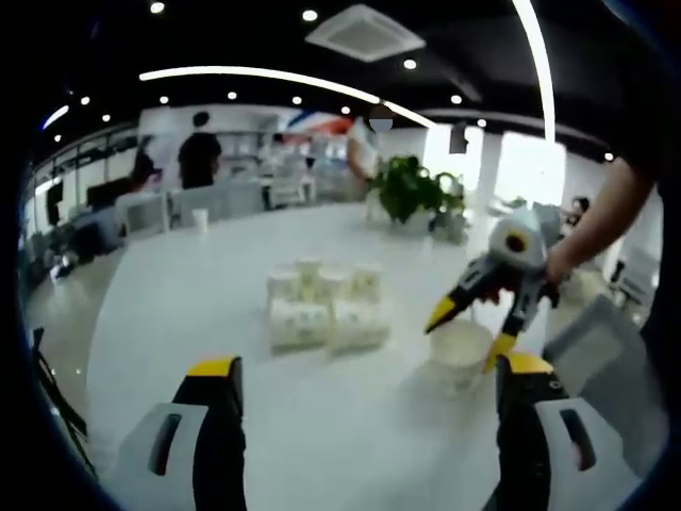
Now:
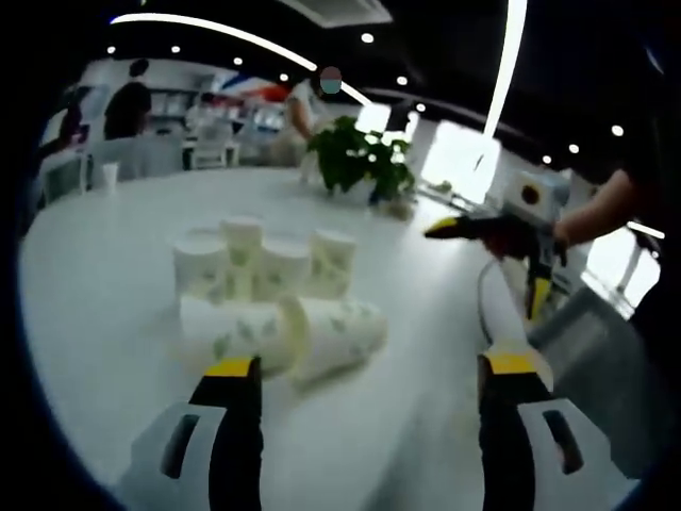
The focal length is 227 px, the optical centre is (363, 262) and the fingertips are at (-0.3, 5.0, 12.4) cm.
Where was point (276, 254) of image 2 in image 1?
[326, 279]
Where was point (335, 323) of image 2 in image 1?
[353, 316]
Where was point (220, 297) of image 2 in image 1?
[294, 302]
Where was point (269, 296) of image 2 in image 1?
[323, 302]
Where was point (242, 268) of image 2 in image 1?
[308, 286]
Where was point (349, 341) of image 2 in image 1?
[361, 328]
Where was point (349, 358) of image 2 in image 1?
[363, 340]
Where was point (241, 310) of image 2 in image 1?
[303, 307]
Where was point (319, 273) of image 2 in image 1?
[358, 290]
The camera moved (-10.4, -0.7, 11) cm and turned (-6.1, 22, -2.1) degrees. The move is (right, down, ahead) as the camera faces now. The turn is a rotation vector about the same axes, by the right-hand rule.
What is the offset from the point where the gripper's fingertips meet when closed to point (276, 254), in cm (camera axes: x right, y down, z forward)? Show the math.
In image 1: (326, 279)
Lens distortion: too large to triangulate
Estimated depth ~ 17.9 cm
Right of the camera ~ -7.3 cm
Down from the camera ~ -0.6 cm
From the fingertips = (right, down, depth) - fingertips = (-7.3, -0.6, 17.9) - (-0.3, 5.0, 12.4) = (-7.0, -5.6, 5.5) cm
Would the fingertips close on that exact spot? no
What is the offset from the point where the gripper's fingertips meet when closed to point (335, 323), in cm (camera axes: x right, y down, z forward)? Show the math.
In image 1: (353, 316)
Lens distortion: small
With the camera's turn undone = (353, 316) rotated by (6.1, -22, 2.1) degrees = (259, 293)
Parallax in x = 259 - 335 = -76 px
Pixels from centre = 259 - 363 = -104 px
Depth = (focal length * move right - pixels from centre * move ahead) / parallax = (227 * (-10.4) - (-104) * 11) / (-76) = (-2360.8 - (-1144)) / (-76) = -1216.8 / (-76) = 16.0 cm
Right of the camera ~ -2.0 cm
Down from the camera ~ 4.5 cm
From the fingertips = (right, down, depth) - fingertips = (-2.0, 4.5, 16.0) - (-0.3, 5.0, 12.4) = (-1.7, -0.5, 3.6) cm
Would the fingertips close on that exact spot? no
